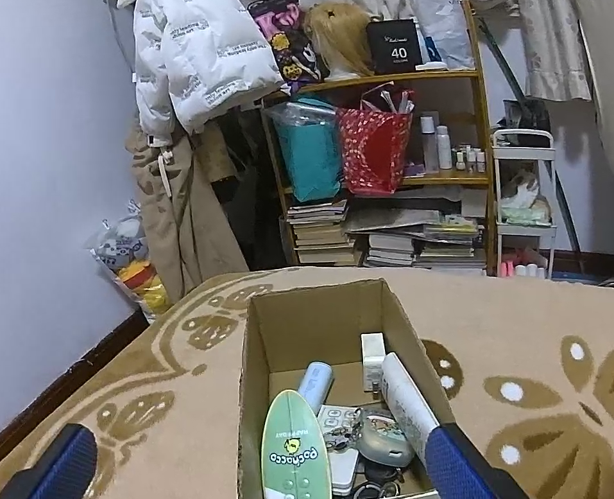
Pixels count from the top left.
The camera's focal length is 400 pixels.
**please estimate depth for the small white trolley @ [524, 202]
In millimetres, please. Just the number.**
1085

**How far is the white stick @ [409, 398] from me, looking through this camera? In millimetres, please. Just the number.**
284

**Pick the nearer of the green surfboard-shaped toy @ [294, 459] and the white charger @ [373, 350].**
green surfboard-shaped toy

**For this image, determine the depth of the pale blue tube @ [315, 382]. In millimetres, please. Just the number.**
382

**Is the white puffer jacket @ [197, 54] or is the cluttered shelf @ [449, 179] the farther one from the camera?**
cluttered shelf

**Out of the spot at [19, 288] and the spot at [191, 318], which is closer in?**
spot at [191, 318]

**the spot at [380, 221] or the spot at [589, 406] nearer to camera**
spot at [589, 406]

